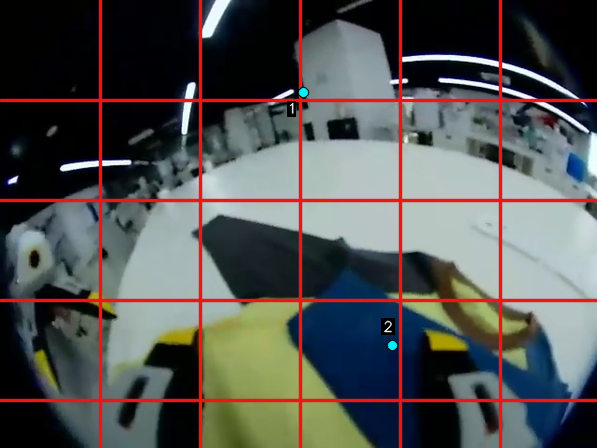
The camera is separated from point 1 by two thousand five hundred one millimetres.
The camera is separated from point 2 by one hundred twenty-eight millimetres.
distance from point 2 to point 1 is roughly three thousand four hundred twenty-four millimetres
